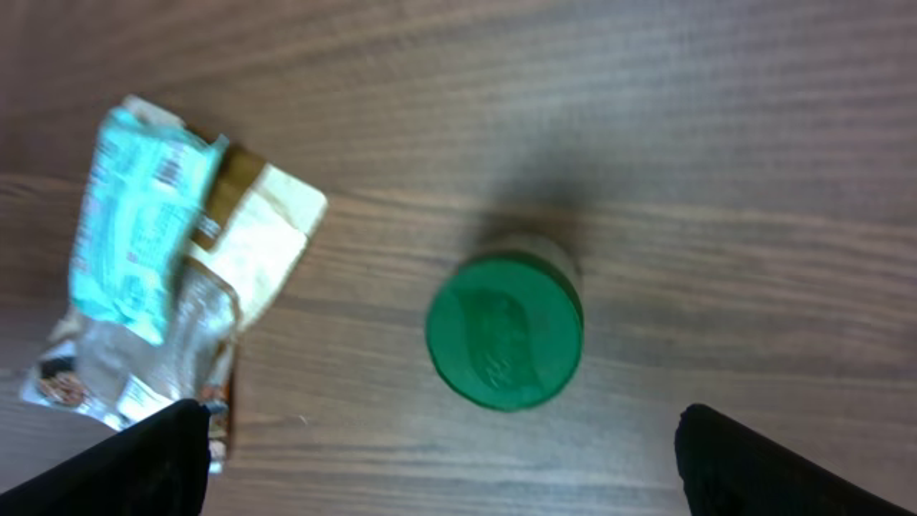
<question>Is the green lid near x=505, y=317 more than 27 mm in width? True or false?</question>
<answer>true</answer>
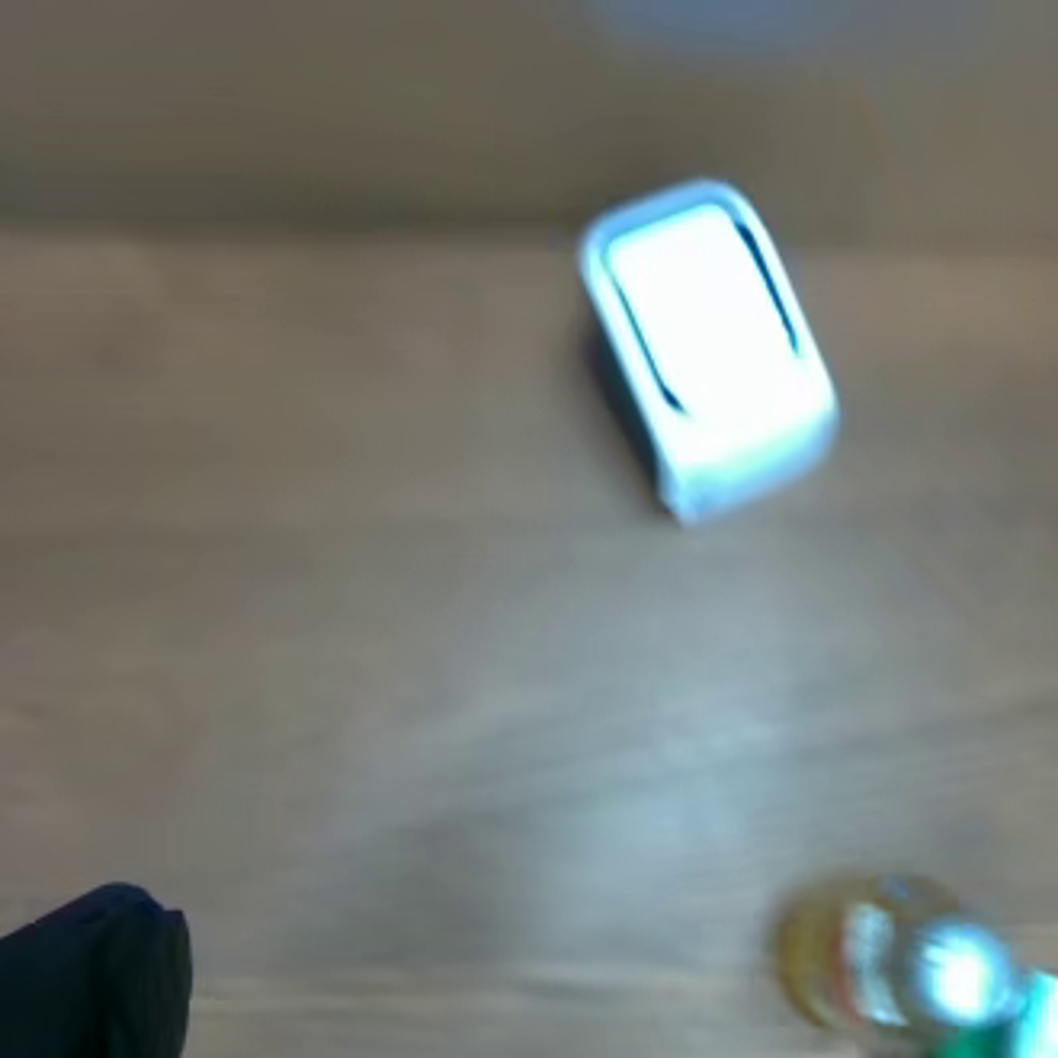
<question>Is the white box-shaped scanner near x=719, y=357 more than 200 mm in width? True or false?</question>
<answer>false</answer>
